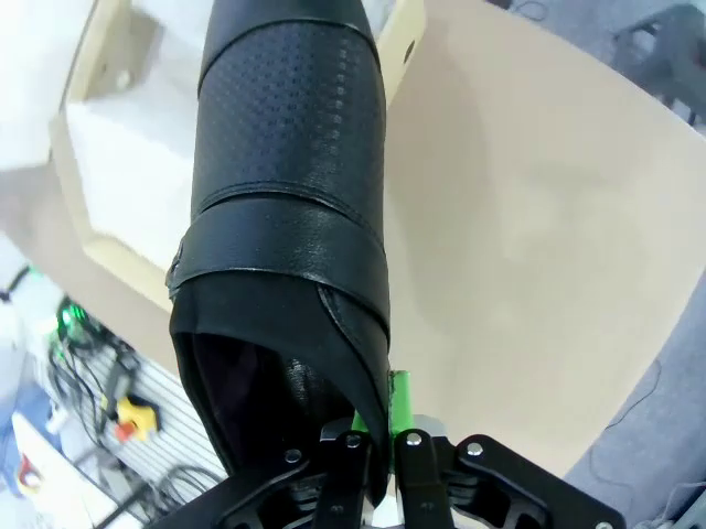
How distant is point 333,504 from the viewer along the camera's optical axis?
7.7 centimetres

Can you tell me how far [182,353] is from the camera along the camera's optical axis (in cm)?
10.6

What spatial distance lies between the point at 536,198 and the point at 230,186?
347 millimetres

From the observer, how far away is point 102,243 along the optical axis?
49.7 centimetres

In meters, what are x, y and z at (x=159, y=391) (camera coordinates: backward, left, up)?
(-0.729, 0.393, -0.242)

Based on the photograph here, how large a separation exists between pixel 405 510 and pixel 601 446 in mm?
1712

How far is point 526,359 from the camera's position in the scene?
1.342 ft

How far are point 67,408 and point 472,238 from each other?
1066 mm

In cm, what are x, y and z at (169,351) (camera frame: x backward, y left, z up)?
(-53.5, 26.6, -11.3)

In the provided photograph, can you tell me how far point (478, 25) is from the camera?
338 mm

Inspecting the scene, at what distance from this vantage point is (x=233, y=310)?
90mm

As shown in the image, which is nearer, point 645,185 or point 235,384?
point 235,384

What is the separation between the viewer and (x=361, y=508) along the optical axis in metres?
0.076

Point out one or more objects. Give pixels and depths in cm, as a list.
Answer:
- shoe (289, 198): 10.2 cm

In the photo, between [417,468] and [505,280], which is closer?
[417,468]

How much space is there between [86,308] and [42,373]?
548mm

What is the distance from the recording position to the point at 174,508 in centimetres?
82.0

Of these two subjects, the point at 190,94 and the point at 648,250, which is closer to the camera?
the point at 190,94
